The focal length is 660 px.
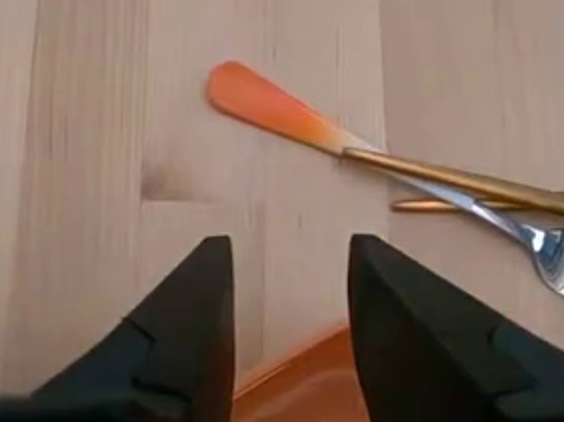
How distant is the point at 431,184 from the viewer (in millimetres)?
259

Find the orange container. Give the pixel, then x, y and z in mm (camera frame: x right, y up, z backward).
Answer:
(290,412), at (2, -71, -240)

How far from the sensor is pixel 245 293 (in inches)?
9.73

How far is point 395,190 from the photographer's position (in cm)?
25.9

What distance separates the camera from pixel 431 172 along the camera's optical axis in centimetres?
25.8

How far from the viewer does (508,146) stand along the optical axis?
267 mm

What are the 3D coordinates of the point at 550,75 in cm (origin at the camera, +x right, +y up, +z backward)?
(10.7, 5.5, -27.3)

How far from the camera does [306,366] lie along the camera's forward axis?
0.242 meters

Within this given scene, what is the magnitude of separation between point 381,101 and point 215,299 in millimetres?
192

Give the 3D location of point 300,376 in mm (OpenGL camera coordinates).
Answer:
(6, -59, -241)

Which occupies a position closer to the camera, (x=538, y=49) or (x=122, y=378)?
(x=122, y=378)

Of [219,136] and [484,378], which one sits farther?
[219,136]

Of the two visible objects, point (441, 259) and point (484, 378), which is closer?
point (484, 378)

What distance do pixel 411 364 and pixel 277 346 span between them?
0.547ft

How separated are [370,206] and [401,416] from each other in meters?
0.173

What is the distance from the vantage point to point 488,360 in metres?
0.072

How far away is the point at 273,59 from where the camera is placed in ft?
0.868
